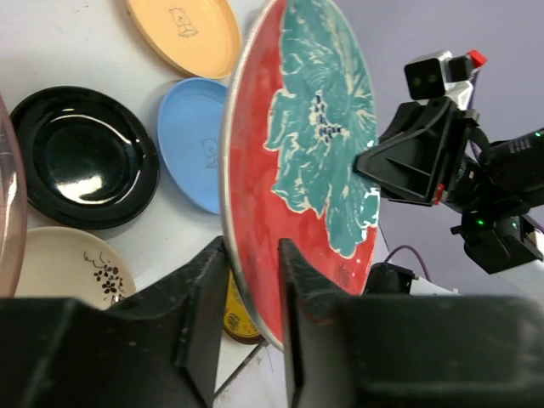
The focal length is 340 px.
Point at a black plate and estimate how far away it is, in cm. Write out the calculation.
Position in the image: (91, 159)
Endpoints: (74, 86), (103, 228)
Apparent span = sqrt((103 - 74)^2 + (228 - 86)^2) = 145 px
Real span: about 14.8 cm
Depth = focal length * real span / apparent span = 340 * 14.8 / 145 = 34.7 cm
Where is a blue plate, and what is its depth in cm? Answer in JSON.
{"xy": [191, 108], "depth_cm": 46.5}
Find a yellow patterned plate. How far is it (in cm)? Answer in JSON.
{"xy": [193, 33], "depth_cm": 50.1}
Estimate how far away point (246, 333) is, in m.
0.455
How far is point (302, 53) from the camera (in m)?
0.192
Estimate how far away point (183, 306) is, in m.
0.074
